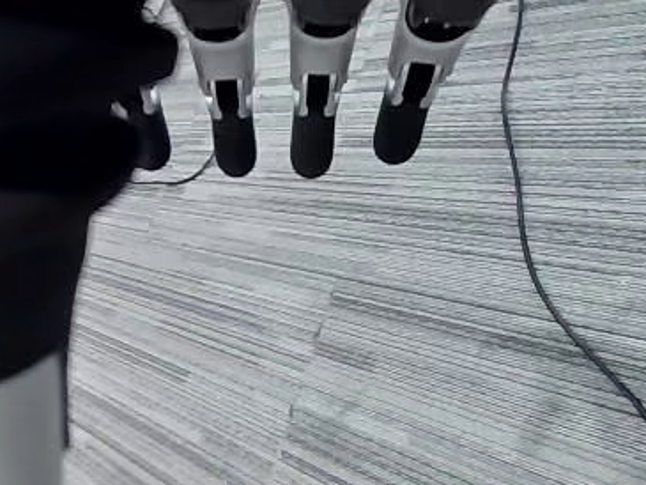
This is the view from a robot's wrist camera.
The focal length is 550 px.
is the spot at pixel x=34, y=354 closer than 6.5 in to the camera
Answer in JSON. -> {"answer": true}
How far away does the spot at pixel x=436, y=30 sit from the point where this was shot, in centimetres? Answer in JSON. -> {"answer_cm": 13.0}
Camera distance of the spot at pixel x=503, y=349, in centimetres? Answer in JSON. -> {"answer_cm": 59.1}
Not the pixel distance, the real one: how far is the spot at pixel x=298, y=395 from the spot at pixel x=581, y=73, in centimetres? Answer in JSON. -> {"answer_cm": 51.1}
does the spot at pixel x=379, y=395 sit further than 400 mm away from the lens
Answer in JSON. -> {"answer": true}
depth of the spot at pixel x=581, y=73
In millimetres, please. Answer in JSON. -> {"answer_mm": 660}
